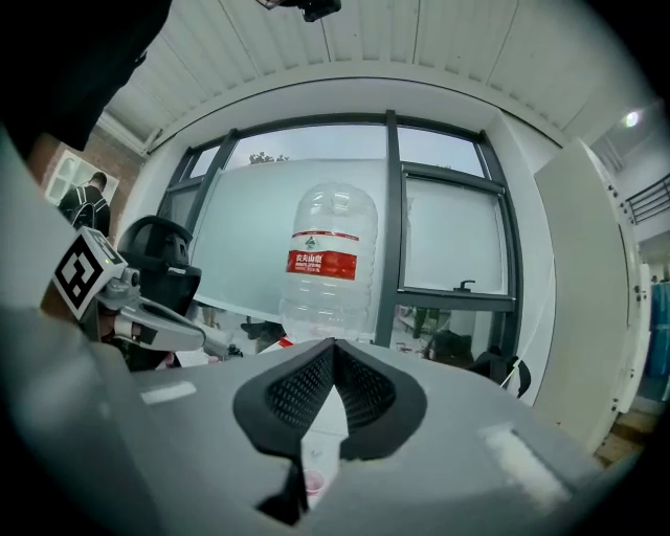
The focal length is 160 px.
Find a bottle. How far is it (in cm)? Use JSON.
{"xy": [327, 264], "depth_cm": 32.3}
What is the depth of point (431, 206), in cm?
87.6
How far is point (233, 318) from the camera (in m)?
1.160
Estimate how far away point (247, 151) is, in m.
1.252
